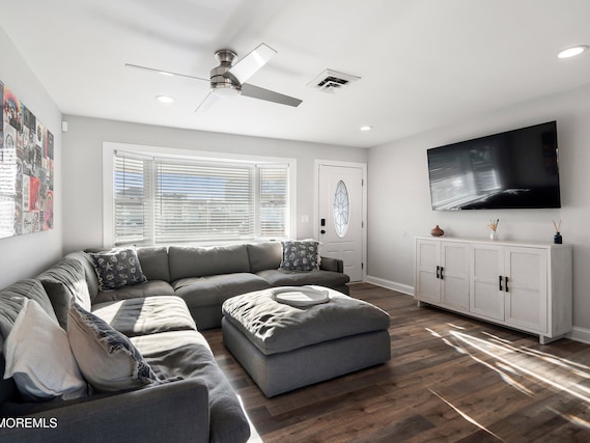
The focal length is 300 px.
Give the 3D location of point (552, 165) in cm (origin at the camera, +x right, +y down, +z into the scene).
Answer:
(261, -57, 316)

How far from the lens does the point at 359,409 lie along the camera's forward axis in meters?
1.96

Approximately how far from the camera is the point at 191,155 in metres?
4.28

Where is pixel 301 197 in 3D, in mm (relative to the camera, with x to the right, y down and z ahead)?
(97, -397, 5056)

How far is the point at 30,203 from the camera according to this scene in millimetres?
2254

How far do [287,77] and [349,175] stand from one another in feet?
10.1

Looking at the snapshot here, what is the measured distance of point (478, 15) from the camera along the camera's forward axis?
6.26ft

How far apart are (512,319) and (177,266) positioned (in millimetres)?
3822

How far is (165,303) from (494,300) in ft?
11.2

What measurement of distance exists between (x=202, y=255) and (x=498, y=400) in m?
3.28

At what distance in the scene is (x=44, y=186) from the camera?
103 inches

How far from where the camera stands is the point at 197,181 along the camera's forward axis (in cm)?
443

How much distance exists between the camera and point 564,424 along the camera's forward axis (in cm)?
185

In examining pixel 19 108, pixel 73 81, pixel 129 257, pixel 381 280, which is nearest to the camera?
pixel 19 108

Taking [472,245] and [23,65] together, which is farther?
[472,245]

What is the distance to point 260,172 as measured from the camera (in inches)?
192

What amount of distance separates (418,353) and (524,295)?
4.40 feet

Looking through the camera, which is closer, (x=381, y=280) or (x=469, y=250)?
(x=469, y=250)

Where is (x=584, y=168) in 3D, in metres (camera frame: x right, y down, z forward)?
(2.84, -0.52, 3.06)

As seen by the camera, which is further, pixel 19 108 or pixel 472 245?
pixel 472 245

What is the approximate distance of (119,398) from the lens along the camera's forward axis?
1027 millimetres

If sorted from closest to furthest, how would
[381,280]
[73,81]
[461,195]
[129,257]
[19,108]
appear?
[19,108], [73,81], [129,257], [461,195], [381,280]

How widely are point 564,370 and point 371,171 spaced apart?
382 cm
